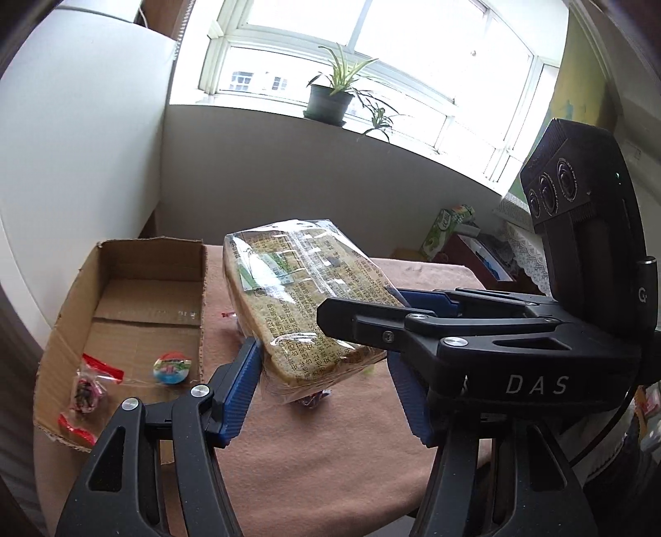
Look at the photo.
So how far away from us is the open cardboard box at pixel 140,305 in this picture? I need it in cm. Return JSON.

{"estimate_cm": 25.8}

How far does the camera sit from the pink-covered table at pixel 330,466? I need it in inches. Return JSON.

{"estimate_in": 7.7}

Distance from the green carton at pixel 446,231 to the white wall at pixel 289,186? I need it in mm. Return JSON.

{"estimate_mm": 686}

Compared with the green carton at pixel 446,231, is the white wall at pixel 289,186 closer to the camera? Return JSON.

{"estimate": true}

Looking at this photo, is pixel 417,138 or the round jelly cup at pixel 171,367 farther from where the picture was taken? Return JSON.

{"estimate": "pixel 417,138"}

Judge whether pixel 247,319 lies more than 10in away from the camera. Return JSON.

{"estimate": false}

